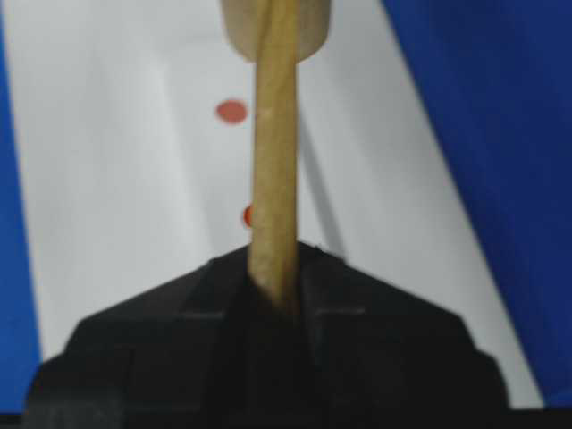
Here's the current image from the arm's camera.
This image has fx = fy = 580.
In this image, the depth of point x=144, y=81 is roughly 338 millimeters.
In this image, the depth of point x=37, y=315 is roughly 281 millimeters.
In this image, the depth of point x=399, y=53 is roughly 363 millimeters.
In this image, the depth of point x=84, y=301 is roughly 285 millimeters.
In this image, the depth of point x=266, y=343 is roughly 117 millimeters.
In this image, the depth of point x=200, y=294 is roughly 95 millimeters.
